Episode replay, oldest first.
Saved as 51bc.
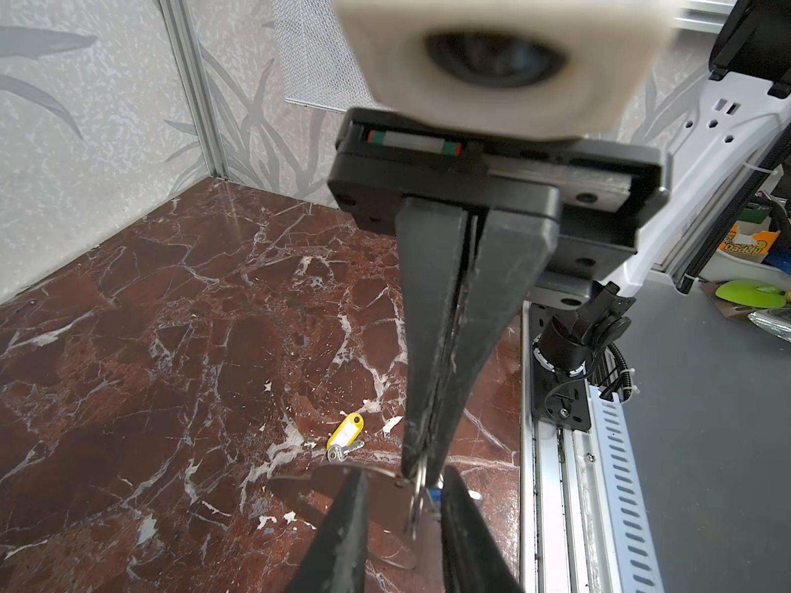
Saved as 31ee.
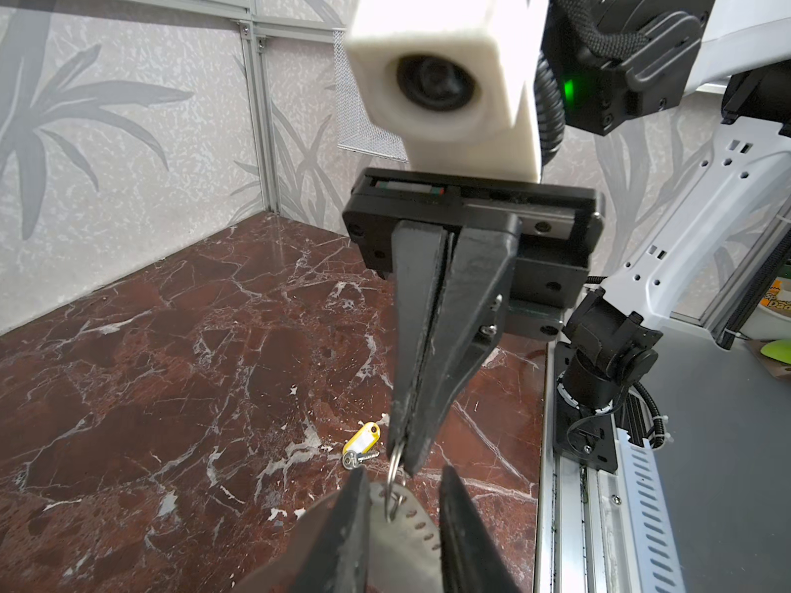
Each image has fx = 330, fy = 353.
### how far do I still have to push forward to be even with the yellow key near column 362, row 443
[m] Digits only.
0.205

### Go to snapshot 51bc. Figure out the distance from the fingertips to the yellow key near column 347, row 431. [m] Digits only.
0.301

